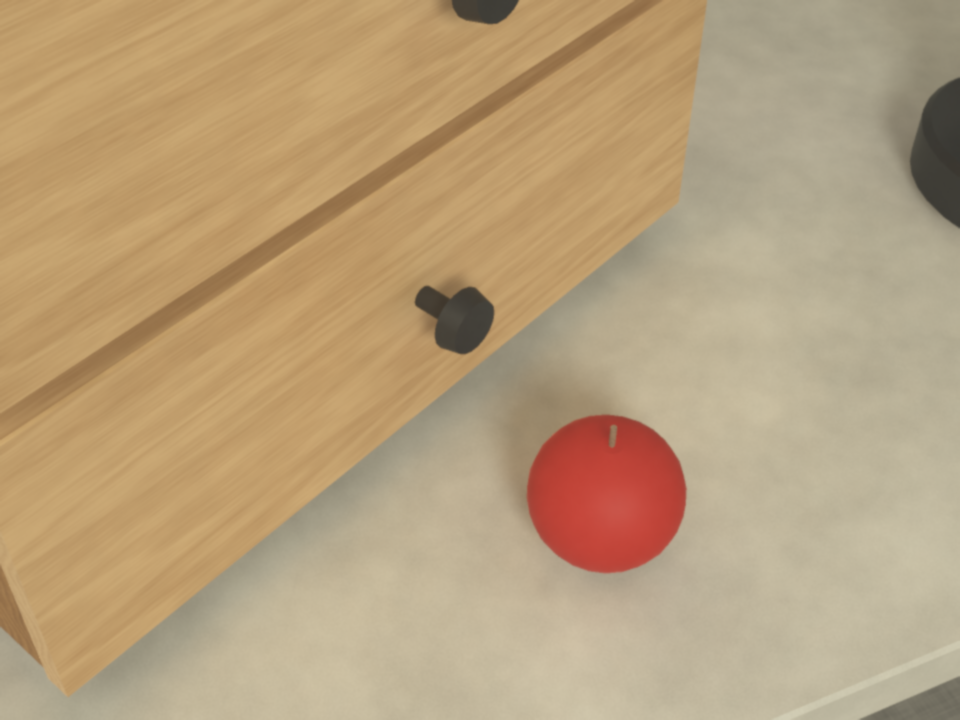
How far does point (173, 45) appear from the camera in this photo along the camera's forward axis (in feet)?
1.180

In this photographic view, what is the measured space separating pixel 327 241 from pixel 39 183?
14.0 cm

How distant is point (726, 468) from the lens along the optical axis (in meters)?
0.589

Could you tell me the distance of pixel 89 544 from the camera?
1.482 ft

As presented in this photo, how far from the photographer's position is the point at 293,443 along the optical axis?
1.702ft

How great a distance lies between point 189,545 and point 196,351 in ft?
0.294

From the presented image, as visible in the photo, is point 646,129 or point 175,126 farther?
point 646,129

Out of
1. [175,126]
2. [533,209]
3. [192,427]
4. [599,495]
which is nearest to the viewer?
[175,126]

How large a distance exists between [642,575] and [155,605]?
19.4 centimetres

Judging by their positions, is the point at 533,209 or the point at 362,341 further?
the point at 533,209

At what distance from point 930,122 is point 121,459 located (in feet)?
1.573

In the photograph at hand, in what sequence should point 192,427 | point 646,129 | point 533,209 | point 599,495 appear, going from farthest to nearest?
point 646,129 > point 533,209 > point 599,495 > point 192,427

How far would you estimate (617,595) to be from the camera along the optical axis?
1.775 ft

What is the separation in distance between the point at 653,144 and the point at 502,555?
21.4 centimetres

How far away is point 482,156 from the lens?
52.4cm

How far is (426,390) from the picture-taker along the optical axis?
0.580 m

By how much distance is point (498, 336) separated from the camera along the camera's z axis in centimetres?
60.7

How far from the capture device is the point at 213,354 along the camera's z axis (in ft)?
1.489

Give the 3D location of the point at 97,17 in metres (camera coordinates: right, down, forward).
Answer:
(-0.096, -0.086, 0.336)

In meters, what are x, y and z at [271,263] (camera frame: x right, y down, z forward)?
(-0.071, -0.033, 0.455)

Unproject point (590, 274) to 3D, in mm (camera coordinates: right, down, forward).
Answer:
(56, -44, 679)

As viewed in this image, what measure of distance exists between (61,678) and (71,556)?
5.7cm

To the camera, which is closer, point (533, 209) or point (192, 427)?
point (192, 427)
